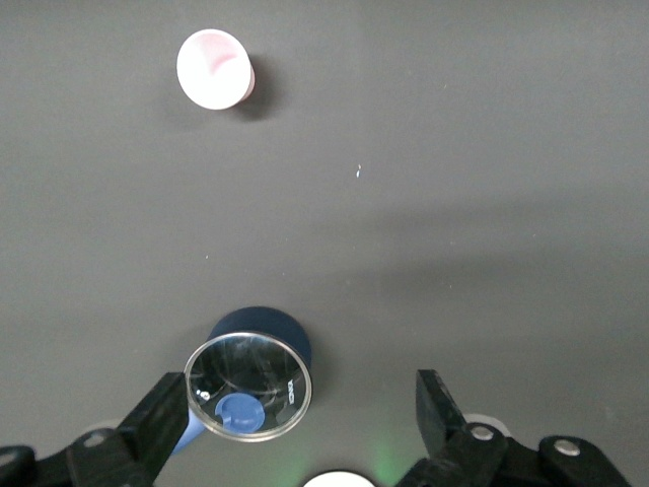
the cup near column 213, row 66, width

76 mm

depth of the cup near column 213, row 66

441 mm

